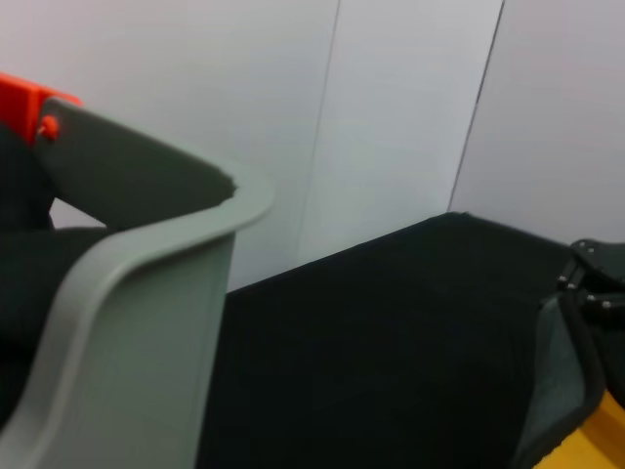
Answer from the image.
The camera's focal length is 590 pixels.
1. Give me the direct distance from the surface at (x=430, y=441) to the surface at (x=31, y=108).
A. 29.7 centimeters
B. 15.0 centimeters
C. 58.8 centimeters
A
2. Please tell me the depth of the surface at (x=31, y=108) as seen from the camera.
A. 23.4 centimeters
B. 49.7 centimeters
A
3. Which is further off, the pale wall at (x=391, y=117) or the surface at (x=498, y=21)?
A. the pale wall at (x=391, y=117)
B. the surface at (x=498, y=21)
B
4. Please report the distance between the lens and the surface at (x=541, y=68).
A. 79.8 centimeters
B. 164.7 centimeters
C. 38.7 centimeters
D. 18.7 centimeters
A
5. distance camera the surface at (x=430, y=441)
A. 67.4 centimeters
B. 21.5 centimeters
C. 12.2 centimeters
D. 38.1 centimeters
D
